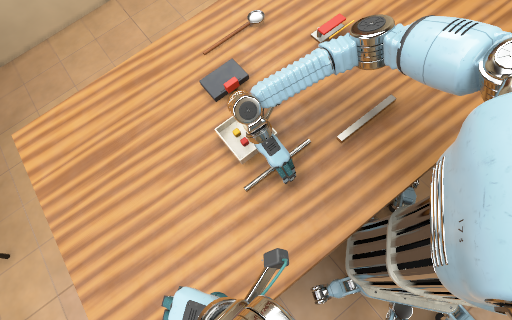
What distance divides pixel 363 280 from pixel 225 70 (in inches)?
33.74

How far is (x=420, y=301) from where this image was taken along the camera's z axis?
3.552ft

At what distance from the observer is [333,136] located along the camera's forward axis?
0.833m

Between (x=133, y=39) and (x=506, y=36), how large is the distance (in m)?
2.247

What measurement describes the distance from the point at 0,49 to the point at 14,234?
139.9 cm

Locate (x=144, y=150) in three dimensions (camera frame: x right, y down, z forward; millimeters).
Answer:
(-330, -28, 901)

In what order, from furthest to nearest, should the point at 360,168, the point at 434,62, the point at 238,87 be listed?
1. the point at 238,87
2. the point at 360,168
3. the point at 434,62

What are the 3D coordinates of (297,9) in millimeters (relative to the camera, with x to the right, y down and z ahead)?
(141, -512, 1036)

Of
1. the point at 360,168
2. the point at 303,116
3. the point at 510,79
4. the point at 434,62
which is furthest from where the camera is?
the point at 303,116

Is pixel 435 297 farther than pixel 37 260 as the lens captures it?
No

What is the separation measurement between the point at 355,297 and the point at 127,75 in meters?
1.302

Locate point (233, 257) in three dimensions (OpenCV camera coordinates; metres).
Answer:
(-0.055, 0.238, 0.745)

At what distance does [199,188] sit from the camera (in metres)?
0.829

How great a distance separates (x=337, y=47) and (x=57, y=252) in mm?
1755

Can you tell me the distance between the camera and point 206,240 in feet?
2.527

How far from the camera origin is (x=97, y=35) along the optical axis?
2.275m

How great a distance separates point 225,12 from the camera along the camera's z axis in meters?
1.078

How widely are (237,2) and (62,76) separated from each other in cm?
168.7

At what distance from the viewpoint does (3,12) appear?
6.764ft

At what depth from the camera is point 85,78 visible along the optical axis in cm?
212.0

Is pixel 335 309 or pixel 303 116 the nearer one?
pixel 303 116

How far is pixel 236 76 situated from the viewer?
3.060 ft

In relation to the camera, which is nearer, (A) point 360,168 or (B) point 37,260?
(A) point 360,168
